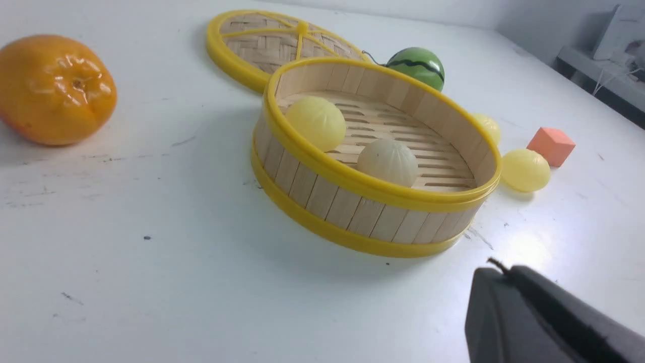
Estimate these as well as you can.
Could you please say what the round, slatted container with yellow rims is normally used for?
It is normally used for holding or serving small items, such as food.
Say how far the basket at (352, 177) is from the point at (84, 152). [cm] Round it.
Close to 21 cm.
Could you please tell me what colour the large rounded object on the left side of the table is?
Orange
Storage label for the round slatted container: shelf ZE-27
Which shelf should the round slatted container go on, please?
The round slatted container should go on shelf ZE-27.
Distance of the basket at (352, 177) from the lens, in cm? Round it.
It's roughly 33 cm from the lens.
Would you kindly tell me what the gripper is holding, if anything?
The gripper does not appear to be holding anything.
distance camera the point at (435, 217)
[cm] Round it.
It's 35 cm away.
